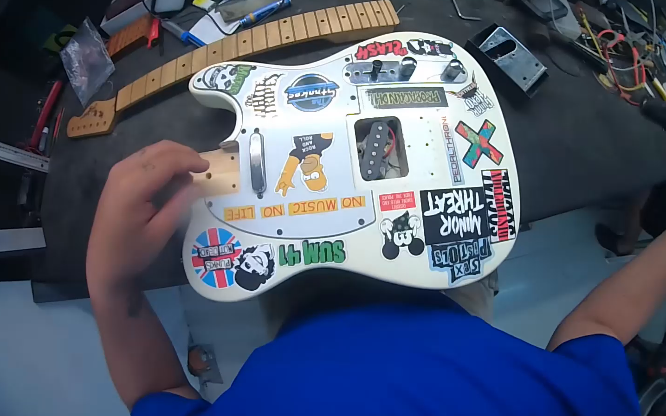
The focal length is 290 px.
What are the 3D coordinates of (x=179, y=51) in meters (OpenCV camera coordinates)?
(-0.290, -0.277, 0.408)

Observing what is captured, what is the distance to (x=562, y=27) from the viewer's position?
32.0cm

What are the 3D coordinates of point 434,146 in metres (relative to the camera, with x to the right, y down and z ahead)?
(0.110, -0.068, 0.294)

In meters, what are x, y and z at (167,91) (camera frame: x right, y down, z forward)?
(-0.264, -0.175, 0.362)

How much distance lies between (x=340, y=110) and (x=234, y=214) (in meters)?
0.156

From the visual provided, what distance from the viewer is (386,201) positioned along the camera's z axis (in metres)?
0.286

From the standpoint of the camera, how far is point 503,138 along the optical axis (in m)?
0.296

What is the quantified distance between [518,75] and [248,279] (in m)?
0.450

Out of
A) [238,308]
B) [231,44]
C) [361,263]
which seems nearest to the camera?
[361,263]

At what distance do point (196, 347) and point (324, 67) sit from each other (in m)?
1.311

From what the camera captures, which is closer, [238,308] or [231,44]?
[231,44]

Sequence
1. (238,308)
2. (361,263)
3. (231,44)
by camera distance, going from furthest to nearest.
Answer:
(238,308) → (231,44) → (361,263)

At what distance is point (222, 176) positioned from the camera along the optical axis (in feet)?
1.003

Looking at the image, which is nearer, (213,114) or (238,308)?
(213,114)

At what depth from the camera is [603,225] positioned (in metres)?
0.950

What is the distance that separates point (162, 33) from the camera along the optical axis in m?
0.396

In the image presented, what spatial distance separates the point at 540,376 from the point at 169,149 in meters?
0.378

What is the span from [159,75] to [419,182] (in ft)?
1.381

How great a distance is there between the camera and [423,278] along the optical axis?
0.278 meters

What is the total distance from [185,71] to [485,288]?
0.669m

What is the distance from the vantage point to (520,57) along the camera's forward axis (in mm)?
312

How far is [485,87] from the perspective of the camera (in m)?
0.303
